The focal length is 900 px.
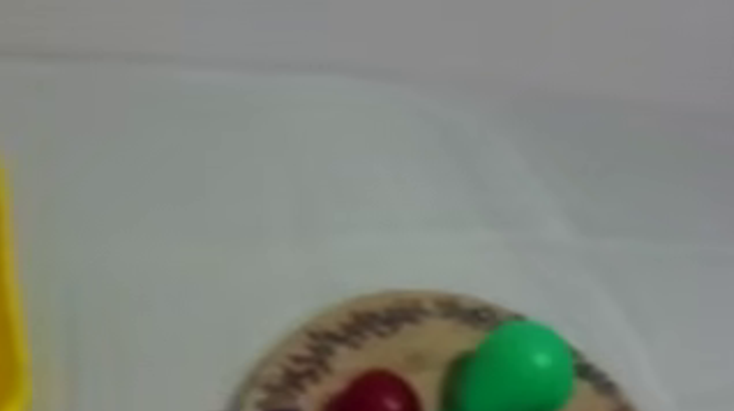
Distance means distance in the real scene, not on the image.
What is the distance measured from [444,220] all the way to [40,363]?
365 mm

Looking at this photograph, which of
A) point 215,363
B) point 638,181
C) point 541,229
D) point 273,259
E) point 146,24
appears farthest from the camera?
point 638,181

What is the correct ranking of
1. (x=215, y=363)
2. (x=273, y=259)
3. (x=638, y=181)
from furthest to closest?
(x=638, y=181) → (x=273, y=259) → (x=215, y=363)

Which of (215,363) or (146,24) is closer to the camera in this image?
(215,363)

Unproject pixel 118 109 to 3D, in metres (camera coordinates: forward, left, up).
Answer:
(0.680, 0.193, 0.077)

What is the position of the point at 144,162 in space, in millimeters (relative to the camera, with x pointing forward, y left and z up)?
(651, 165, 33)

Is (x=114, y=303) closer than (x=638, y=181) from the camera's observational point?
Yes

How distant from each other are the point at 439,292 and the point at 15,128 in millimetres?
341

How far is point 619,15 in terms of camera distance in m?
0.901

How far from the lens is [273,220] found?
65.9 centimetres

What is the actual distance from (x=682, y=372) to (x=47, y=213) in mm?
520

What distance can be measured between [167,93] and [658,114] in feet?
2.001

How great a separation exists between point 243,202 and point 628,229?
0.396 metres

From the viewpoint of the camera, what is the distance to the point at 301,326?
0.568 metres

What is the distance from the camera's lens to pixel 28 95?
0.654 metres

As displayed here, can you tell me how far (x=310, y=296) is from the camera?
2.020ft

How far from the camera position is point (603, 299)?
751 millimetres

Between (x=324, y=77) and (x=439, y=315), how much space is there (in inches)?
11.21

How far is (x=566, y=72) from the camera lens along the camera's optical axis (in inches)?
36.87

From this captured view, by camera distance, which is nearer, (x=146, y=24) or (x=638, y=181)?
(x=146, y=24)

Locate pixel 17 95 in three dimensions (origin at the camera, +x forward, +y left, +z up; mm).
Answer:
(649, 267, 88)

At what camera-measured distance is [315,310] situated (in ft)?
1.996

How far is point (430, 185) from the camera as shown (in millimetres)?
769
